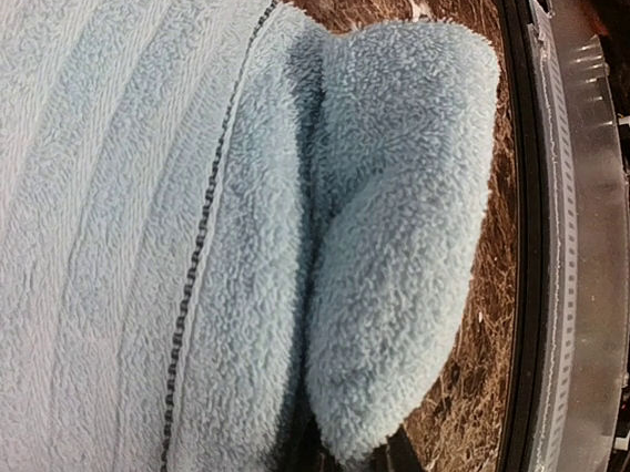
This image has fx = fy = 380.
Tell me the along-axis distance from the gripper's tips to the towel at pixel (x=245, y=192).
~0.7 in
what in-plane offset gets the end effector aligned with the towel at pixel (x=245, y=192) in the wrist cam view
left by 1.0 in and up by 2.4 in
